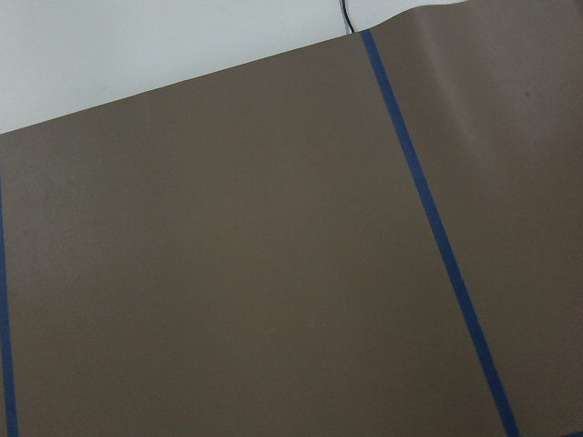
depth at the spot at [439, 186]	0.368 m.
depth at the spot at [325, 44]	0.413 m.
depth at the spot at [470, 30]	0.396 m.
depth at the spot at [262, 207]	0.385 m.
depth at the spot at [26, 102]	0.579 m.
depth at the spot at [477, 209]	0.359 m.
